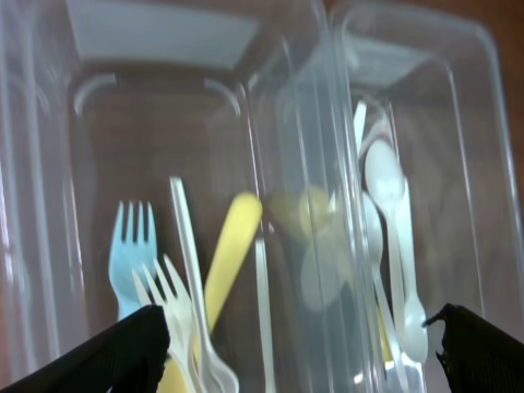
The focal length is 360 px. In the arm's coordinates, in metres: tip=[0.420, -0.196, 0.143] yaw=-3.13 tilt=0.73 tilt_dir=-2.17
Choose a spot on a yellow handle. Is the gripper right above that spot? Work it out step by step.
Yellow handle: pixel (230, 253)
Where the gripper would land: (196, 274)
Offset right in the picture ≈ 0.020 m
Offset up in the picture ≈ 0.014 m
Picture right, in the arm's axes = (cos(yaw), sin(yaw)) = (cos(-3.13), sin(-3.13)) = (-1.000, -0.012)
Picture up, in the arm's axes = (-sin(yaw), cos(yaw)) = (0.012, -1.000)
Move = offset right × picture right + offset up × picture up = 0.020 × (-1.000, -0.012) + 0.014 × (0.012, -1.000) = (-0.020, -0.014) m
Goal = tip + move = (0.420, -0.196) + (-0.020, -0.014) = (0.400, -0.210) m
Length of the move = √((-0.020)² + (-0.014)²) = 0.024 m
Lined up (within 0.02 m)? 0.024 ≥ 0.02, so no
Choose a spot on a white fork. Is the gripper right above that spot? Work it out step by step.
White fork: pixel (167, 297)
Where the gripper would land: (196, 274)
Offset right in the picture ≈ -0.018 m
Offset up in the picture ≈ -0.014 m
Picture right, in the arm's axes = (cos(yaw), sin(yaw)) = (cos(-3.13), sin(-3.13)) = (-1.000, -0.012)
Picture up, in the arm's axes = (-sin(yaw), cos(yaw)) = (0.012, -1.000)
Move = offset right × picture right + offset up × picture up = -0.018 × (-1.000, -0.012) + (-0.014) × (0.012, -1.000) = (0.018, 0.014) m
Goal = tip + move = (0.420, -0.196) + (0.018, 0.014) = (0.438, -0.182) m
Length of the move = √(0.018² + 0.014²) = 0.023 m
Lined up (within 0.02 m)? 0.023 ≥ 0.02, so no
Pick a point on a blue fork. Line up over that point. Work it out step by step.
Blue fork: pixel (130, 253)
Where the gripper would land: (196, 274)
Offset right in the picture ≈ -0.041 m
Offset up in the picture ≈ 0.013 m
Picture right, in the arm's axes = (cos(yaw), sin(yaw)) = (cos(-3.13), sin(-3.13)) = (-1.000, -0.012)
Picture up, in the arm's axes = (-sin(yaw), cos(yaw)) = (0.012, -1.000)
Move = offset right × picture right + offset up × picture up = -0.041 × (-1.000, -0.012) + 0.013 × (0.012, -1.000) = (0.041, -0.013) m
Goal = tip + move = (0.420, -0.196) + (0.041, -0.013) = (0.461, -0.209) m
Length of the move = √(0.041² + (-0.013)²) = 0.043 m
Lined up to begin with (within 0.02 m)? 0.043 ≥ 0.02, so no
